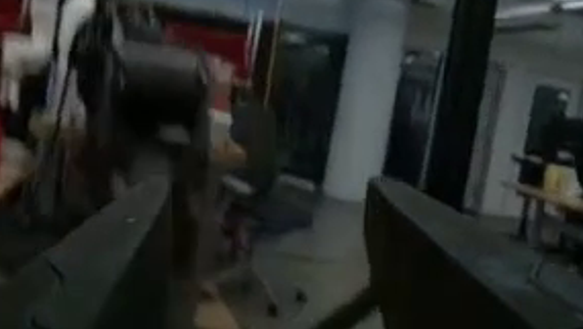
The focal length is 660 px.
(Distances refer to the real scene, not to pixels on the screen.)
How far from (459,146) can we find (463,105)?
44 millimetres

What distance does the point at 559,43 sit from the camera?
5.47 meters

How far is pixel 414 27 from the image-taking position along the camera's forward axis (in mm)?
5495

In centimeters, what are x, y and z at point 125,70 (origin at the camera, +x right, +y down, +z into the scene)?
(-13.6, -7.7, 52.5)

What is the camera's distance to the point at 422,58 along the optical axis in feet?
18.12

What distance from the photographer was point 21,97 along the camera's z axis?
2337 millimetres

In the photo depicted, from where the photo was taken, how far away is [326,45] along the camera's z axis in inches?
210.27

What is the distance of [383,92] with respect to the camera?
548.7 centimetres

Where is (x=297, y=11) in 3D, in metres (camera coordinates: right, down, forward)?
(0.040, -1.234, 5.264)

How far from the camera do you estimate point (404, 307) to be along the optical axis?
9.5cm

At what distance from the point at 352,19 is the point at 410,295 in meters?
5.44

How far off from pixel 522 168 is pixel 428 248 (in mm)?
5664

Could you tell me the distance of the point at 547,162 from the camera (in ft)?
17.81

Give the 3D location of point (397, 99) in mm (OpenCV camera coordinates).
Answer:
(853, -547, 5530)

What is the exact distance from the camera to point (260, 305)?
12.150ft
